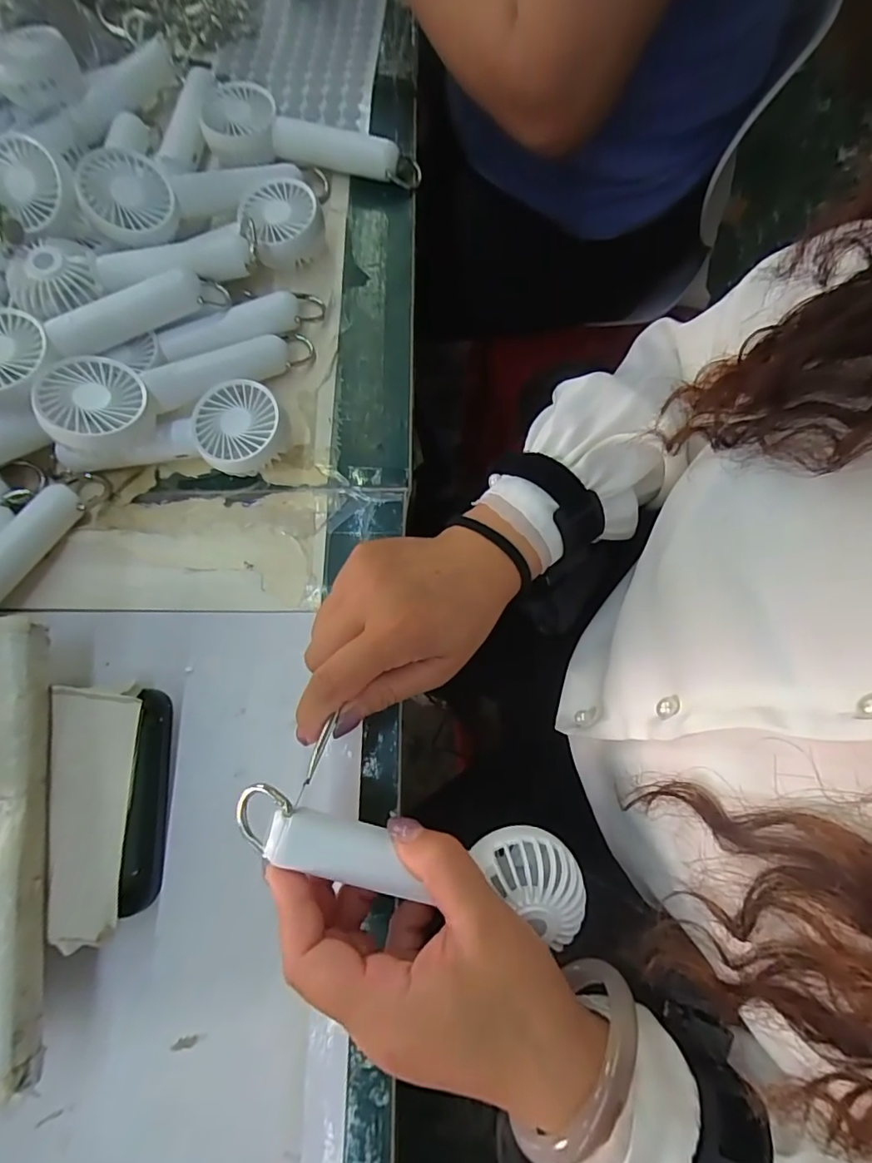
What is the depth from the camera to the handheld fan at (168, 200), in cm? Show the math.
Edge pixels: (82, 158), (305, 179)
True size parallel to the image plane ≈ 15.4 cm
Apparent size = sqrt((305 - 82)^2 + (179 - 158)^2) = 224 px
Focal length ≈ 520 px
Depth = focal length * true size / apparent size = 520 * 15.4 / 224 = 35.8 cm
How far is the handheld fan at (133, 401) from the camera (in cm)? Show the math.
Edge pixels: (31, 392), (299, 360)
True size parallel to the image plane ≈ 16.9 cm
Apparent size = sqrt((299 - 31)^2 + (392 - 360)^2) = 270 px
Depth = focal length * true size / apparent size = 520 * 16.9 / 270 = 32.5 cm
